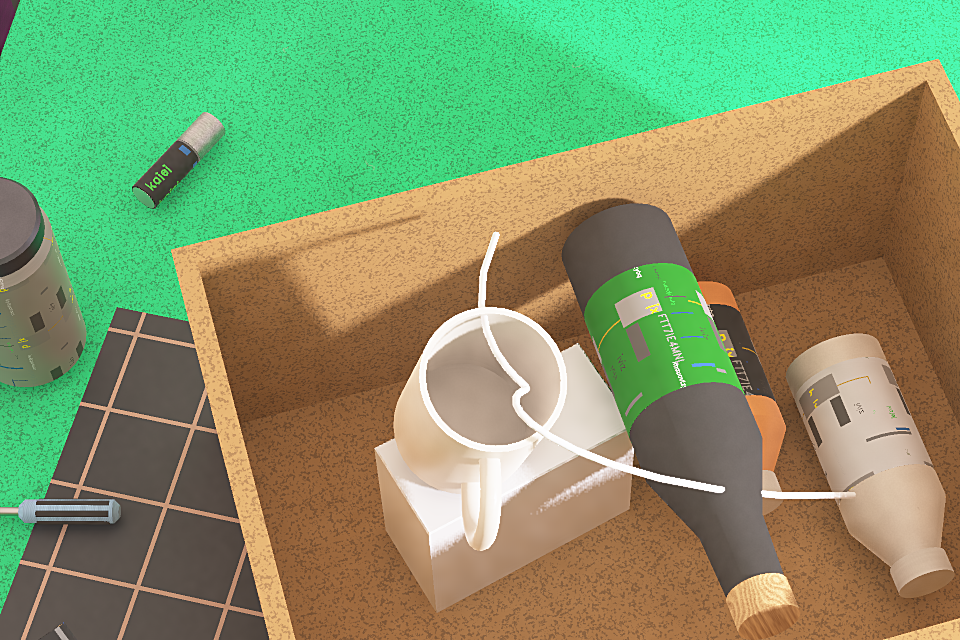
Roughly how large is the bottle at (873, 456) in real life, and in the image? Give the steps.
True size: about 14.2 cm
Endpoints: (825, 341), (930, 592)
Size in the image = sqrt((930 - 825)^2 + (592 - 341)^2) = 272 px
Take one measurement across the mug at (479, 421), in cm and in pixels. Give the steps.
True size: about 6.7 cm
Endpoints: (407, 384), (532, 449)
Size in the image = sqrt((532 - 407)^2 + (449 - 384)^2) = 141 px
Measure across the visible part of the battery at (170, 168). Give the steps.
True size: about 6.8 cm
Endpoints: (140, 201), (217, 119)
Size in the image = sqrt((217 - 140)^2 + (201 - 119)^2) = 112 px
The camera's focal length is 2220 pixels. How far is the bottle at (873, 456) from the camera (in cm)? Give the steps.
Depth = focal length * true size / size in the image = 2220 * 14.2 / 272 = 115.9 cm
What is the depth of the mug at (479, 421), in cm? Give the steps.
Depth = focal length * true size / size in the image = 2220 * 6.7 / 141 = 105.5 cm
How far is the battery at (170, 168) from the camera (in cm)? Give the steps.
Depth = focal length * true size / size in the image = 2220 * 6.8 / 112 = 134.8 cm
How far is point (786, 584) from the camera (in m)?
1.02
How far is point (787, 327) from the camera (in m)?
1.25
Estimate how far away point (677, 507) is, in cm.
105.4
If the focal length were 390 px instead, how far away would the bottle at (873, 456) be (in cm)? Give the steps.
Depth = focal length * true size / size in the image = 390 * 14.2 / 272 = 20.4 cm
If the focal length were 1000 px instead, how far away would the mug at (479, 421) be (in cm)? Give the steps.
Depth = focal length * true size / size in the image = 1000 * 6.7 / 141 = 47.5 cm
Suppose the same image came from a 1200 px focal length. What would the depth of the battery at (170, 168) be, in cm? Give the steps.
Depth = focal length * true size / size in the image = 1200 * 6.8 / 112 = 72.9 cm
